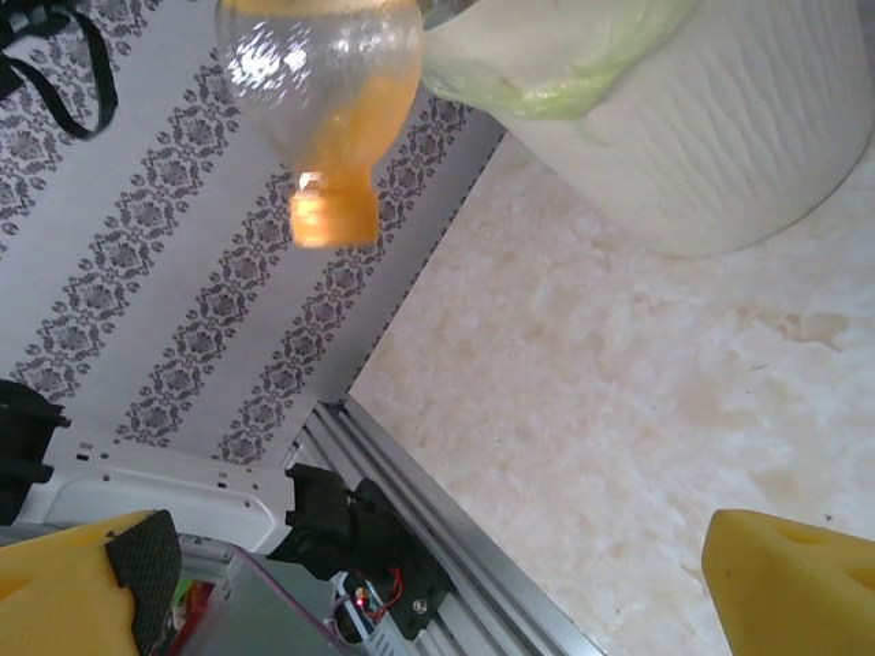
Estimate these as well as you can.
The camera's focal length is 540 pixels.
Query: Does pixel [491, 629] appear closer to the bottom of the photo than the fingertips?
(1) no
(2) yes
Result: (2)
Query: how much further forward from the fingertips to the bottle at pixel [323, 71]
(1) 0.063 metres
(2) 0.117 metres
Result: (2)
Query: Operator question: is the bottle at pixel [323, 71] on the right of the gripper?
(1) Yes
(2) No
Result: (2)
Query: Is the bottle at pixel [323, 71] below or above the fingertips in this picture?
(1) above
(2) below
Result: (1)
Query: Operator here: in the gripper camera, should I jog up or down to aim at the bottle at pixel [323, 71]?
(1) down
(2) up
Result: (2)
